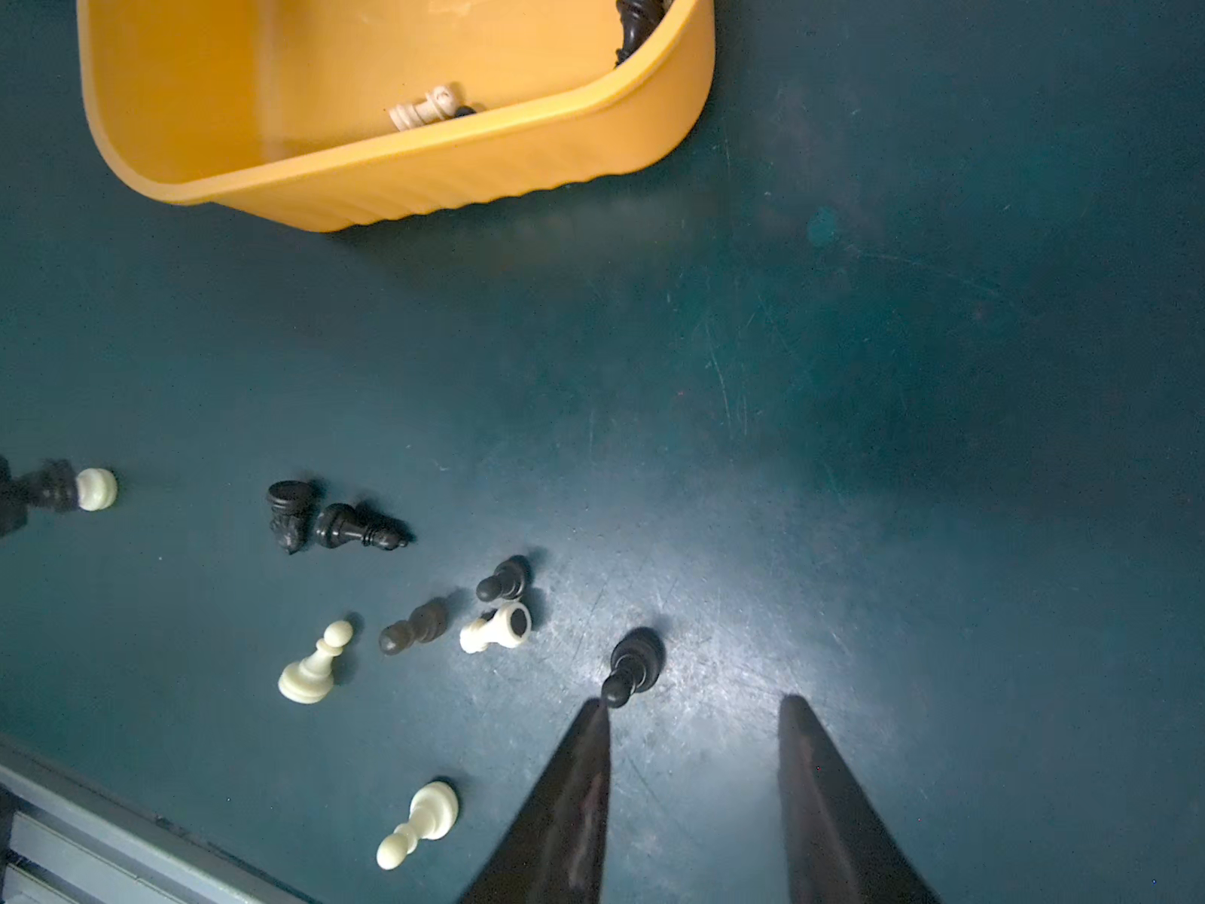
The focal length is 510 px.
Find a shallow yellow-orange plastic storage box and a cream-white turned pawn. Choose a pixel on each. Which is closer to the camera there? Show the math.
Shallow yellow-orange plastic storage box: at (239, 96), depth ~ 23.6 cm
Cream-white turned pawn: at (505, 629), depth ~ 21.3 cm
Comparison: 21.3 < 23.6
Closer to the camera: cream-white turned pawn
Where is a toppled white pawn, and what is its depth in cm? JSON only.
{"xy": [304, 682], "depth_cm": 23.6}
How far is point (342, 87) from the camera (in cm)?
24.9
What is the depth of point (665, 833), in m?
0.215
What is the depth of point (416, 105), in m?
0.240
